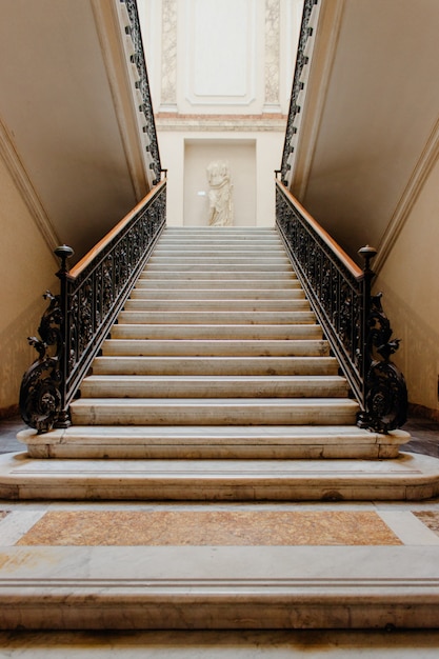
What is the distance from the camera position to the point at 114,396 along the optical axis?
280 centimetres

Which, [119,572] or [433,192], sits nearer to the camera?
[119,572]

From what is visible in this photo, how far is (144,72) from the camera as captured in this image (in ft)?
16.8

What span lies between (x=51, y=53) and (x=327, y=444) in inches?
146

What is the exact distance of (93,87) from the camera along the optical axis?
13.3 ft

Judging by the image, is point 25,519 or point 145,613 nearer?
point 145,613

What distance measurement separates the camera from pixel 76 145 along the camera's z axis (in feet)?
14.3

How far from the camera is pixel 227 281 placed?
4.35 metres

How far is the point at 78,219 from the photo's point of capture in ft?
17.1

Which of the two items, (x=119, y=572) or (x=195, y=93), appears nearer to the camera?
(x=119, y=572)

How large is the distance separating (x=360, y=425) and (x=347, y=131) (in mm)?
3361

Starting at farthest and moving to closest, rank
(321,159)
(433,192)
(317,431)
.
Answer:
(321,159), (433,192), (317,431)

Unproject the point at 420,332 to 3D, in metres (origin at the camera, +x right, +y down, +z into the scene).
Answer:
(1.98, 0.03, 4.12)

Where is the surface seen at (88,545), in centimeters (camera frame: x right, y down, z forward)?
(-48, 79, 153)

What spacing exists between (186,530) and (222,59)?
9.87 metres

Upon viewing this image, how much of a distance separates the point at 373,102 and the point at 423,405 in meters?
2.90

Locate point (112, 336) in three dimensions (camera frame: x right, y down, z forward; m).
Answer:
(-0.89, 0.06, 3.48)

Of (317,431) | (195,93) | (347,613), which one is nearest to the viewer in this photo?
(347,613)

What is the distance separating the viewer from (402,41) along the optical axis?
328 centimetres

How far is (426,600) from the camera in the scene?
1.26m

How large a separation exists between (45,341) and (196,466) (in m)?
1.11

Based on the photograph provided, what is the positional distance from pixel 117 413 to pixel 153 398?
13.1 inches

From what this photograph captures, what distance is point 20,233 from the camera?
414 cm
